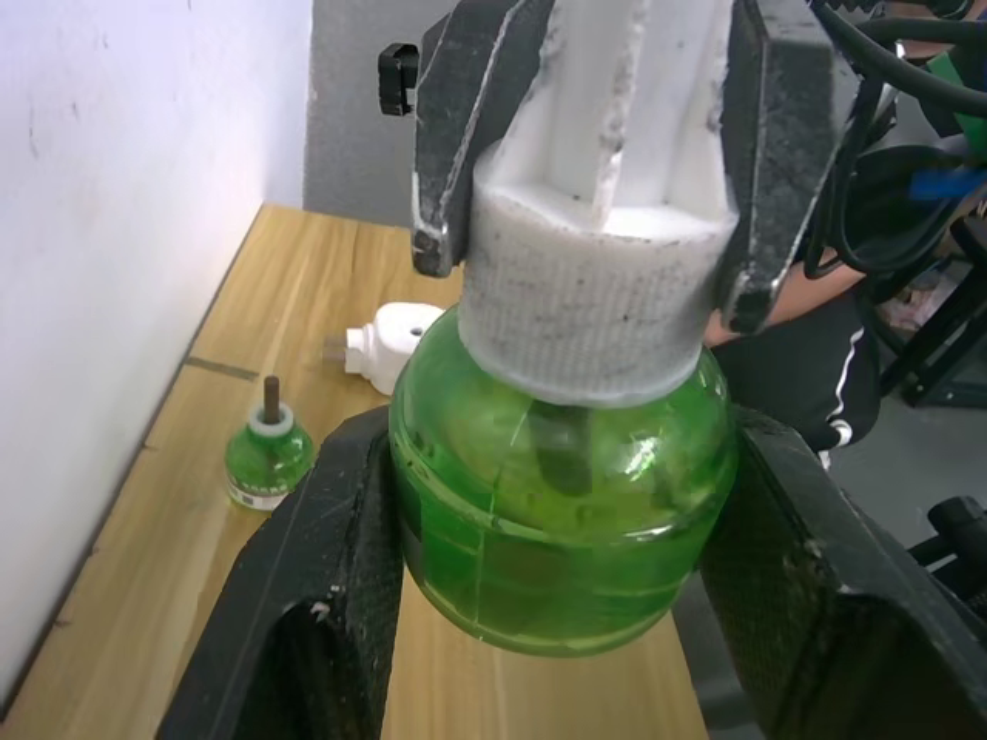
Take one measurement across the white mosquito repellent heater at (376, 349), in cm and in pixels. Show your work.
Actual size: about 5.5 cm
Edge pixels: (360, 375), (406, 302)
Size in the image = sqrt((406 - 360)^2 + (375 - 302)^2) = 86 px
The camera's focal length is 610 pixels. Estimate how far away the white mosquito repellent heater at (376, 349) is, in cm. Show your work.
Depth = focal length * actual size / size in the image = 610 * 5.5 / 86 = 39.0 cm
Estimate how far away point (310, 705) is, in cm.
6.0
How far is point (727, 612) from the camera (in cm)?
7.3
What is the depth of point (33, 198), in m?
0.189
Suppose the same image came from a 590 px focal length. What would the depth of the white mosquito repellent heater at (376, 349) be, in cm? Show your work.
Depth = focal length * actual size / size in the image = 590 * 5.5 / 86 = 37.7 cm
